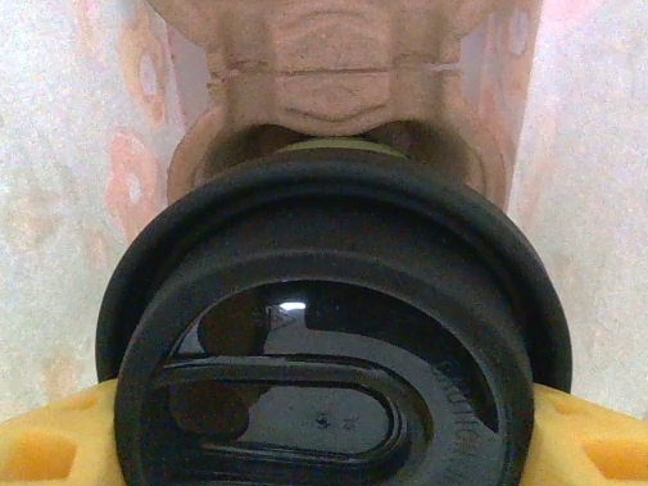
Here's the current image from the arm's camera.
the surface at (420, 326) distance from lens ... 72 mm.
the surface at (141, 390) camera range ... 74 mm.
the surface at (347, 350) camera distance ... 73 mm.
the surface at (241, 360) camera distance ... 75 mm.
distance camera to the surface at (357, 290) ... 72 mm.
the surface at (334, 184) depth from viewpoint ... 80 mm.
